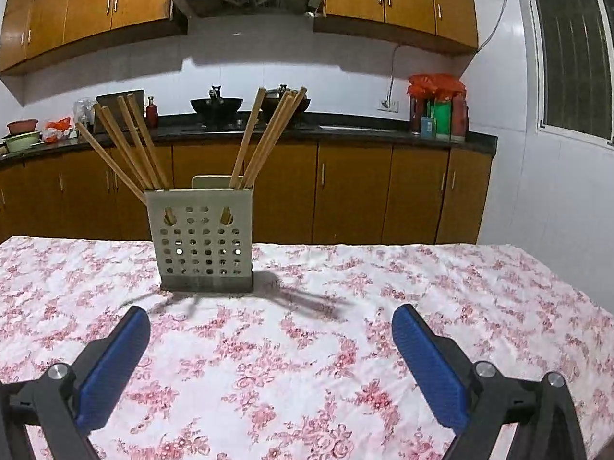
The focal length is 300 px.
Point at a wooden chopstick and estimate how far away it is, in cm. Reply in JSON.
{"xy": [243, 147], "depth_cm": 30.9}
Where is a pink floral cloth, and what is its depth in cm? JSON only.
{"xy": [274, 409], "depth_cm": 22.2}
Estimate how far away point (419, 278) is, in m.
0.43
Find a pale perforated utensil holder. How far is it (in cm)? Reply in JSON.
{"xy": [205, 255], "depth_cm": 37.3}
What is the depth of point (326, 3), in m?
1.35
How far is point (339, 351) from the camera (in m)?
0.29
